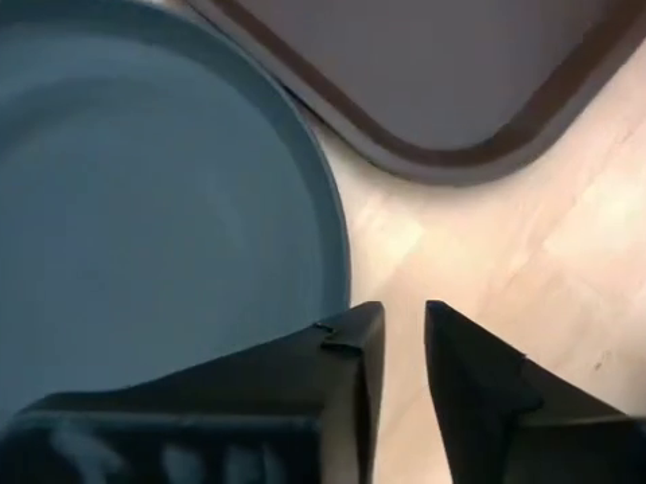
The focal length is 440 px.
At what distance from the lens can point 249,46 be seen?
207 millimetres

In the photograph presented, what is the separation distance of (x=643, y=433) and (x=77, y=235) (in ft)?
0.782

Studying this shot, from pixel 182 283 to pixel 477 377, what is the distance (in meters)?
0.177

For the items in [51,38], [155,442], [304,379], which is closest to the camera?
[155,442]

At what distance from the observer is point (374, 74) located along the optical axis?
0.729 ft

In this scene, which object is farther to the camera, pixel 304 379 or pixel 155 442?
pixel 304 379

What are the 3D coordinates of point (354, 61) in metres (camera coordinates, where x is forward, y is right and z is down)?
(0.223, 0.017, -0.093)

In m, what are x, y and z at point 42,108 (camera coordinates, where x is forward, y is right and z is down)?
(0.220, -0.136, -0.065)

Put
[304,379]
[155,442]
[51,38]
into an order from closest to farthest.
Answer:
[155,442], [304,379], [51,38]

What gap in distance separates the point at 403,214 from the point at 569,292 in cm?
9.3

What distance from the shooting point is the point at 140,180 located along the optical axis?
22.1cm

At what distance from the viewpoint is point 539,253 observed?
8.44 inches

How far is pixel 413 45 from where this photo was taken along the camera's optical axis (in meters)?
0.222

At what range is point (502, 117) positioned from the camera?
217 millimetres

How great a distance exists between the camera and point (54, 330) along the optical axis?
21.8cm

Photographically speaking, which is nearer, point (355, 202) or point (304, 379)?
point (304, 379)

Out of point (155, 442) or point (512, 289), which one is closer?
point (155, 442)

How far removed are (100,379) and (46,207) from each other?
88mm

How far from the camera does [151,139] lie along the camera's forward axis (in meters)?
0.221

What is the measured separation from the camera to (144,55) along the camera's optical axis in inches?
8.35

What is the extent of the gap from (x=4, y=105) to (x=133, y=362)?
137 mm

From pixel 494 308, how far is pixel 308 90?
0.139 meters

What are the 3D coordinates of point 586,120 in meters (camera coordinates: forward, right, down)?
(0.218, 0.137, -0.063)
